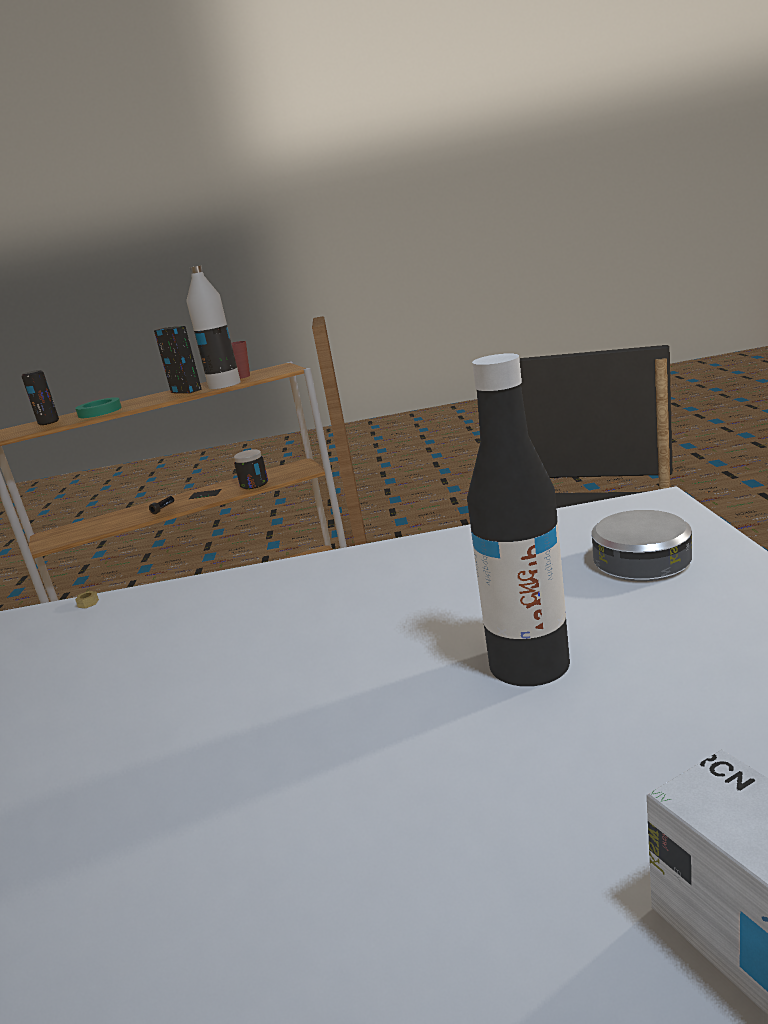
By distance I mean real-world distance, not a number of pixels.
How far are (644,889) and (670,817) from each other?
0.072 metres

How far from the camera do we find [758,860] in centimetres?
28.8

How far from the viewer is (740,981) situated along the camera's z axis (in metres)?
0.310

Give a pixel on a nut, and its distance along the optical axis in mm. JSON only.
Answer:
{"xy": [87, 599], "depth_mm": 781}

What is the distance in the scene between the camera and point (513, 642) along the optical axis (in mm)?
520

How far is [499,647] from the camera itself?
1.740 ft

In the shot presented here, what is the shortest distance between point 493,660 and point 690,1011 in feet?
0.850

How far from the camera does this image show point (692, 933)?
0.331 m

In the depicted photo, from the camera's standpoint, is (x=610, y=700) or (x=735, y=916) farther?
(x=610, y=700)

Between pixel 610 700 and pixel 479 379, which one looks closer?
pixel 479 379

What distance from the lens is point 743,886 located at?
290 millimetres

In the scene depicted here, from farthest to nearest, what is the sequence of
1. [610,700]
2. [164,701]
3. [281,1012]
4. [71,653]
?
[71,653] > [164,701] > [610,700] > [281,1012]

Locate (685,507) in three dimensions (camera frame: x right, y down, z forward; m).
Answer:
(0.313, -0.005, 0.768)

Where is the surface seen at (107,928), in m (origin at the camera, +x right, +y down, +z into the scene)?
(-0.148, 0.223, 0.396)

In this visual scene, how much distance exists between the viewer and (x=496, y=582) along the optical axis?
0.508m

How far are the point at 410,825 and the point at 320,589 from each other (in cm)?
33.1

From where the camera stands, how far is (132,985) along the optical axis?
362mm

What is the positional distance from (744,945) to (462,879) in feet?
0.452
